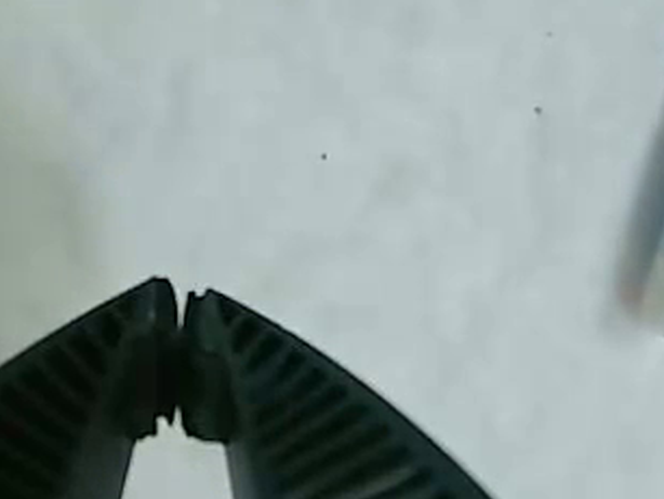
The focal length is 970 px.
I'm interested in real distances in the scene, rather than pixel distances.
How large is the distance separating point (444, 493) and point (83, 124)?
8.1cm

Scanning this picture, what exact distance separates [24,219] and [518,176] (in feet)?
0.307

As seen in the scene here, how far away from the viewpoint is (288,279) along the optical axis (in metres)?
0.164

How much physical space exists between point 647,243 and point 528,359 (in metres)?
0.038

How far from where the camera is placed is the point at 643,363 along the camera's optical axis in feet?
0.661

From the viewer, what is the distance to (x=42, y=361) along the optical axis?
112mm

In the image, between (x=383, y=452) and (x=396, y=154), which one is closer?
(x=383, y=452)

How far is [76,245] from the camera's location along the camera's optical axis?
5.73 inches

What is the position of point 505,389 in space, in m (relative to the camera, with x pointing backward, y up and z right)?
(-0.185, -0.025, 0.031)

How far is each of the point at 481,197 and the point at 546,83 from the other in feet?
0.090

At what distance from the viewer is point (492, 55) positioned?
0.185m

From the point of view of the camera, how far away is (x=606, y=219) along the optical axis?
19.9 cm

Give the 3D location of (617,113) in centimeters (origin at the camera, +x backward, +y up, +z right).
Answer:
(-20.1, 2.7, 5.7)

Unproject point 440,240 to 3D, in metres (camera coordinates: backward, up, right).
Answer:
(-0.179, 0.002, 0.019)

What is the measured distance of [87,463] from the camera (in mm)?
100

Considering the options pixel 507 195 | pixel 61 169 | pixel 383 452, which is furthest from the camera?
pixel 507 195

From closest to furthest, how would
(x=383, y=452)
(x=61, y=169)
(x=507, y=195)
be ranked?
(x=383, y=452), (x=61, y=169), (x=507, y=195)

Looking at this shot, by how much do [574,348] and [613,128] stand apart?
0.146 ft

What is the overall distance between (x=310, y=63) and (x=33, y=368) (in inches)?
3.04

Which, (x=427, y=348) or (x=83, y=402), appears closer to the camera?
(x=83, y=402)

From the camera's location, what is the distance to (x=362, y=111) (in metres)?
0.170

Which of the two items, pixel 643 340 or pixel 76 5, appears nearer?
pixel 76 5

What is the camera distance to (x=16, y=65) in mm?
141
